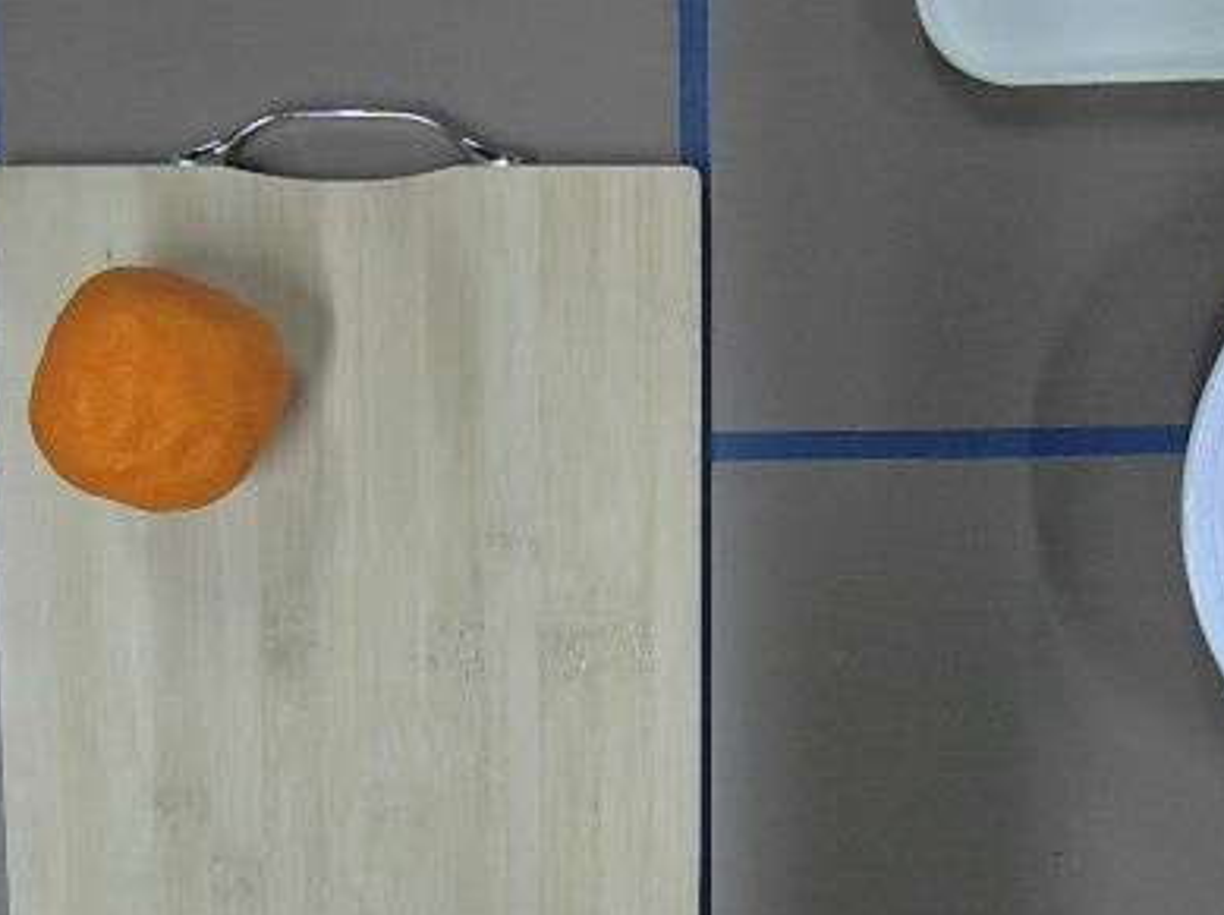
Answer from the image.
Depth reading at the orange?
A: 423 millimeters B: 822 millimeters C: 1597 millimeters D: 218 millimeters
A
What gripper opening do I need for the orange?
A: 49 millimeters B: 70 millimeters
B
